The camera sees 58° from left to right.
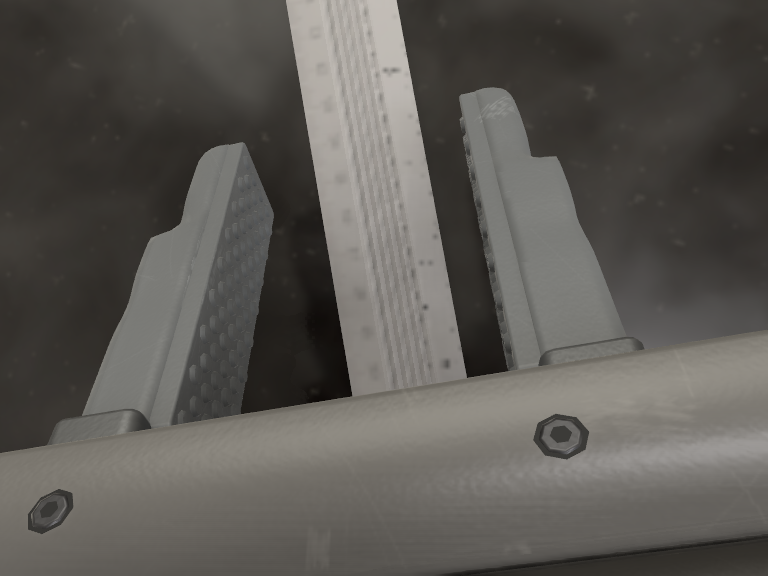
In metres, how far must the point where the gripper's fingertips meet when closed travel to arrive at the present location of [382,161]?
0.027

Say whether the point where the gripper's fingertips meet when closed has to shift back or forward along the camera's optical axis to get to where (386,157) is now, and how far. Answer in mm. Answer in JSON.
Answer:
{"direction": "forward", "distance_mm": 26}

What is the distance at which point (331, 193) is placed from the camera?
18.1cm

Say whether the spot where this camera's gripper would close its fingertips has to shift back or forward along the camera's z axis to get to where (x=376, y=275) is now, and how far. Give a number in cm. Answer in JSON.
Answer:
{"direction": "forward", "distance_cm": 2.4}

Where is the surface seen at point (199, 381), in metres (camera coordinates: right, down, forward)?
(-0.027, 0.014, 0.103)

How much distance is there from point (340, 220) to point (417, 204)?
20 mm

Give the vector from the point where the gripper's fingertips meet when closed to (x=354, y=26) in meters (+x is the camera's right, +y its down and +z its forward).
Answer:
(-0.003, -0.040, 0.031)

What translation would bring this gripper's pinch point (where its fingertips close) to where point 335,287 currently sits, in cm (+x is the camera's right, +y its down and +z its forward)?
(-0.7, 2.8, 2.7)

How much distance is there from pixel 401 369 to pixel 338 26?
91 millimetres

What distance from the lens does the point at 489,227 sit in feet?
0.355

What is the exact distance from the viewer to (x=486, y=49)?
0.179 metres

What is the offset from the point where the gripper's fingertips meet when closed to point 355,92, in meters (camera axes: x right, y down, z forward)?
(-0.002, -0.022, 0.029)

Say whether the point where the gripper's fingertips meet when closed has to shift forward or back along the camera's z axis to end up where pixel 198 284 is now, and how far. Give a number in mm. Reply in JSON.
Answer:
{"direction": "back", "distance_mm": 38}

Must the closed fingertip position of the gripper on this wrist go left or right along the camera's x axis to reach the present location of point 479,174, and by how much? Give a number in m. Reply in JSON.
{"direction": "right", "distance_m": 0.021}

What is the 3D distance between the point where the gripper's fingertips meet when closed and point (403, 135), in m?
0.030

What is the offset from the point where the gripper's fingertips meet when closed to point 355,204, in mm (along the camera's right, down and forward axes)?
(-2, 7, 27)

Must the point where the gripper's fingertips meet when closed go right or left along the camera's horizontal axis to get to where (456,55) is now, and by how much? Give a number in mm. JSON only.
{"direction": "right", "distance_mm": 24}

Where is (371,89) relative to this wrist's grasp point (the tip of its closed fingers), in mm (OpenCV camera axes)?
(2, -23, 29)

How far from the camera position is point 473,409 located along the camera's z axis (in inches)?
2.64

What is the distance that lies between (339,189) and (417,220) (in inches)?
0.86
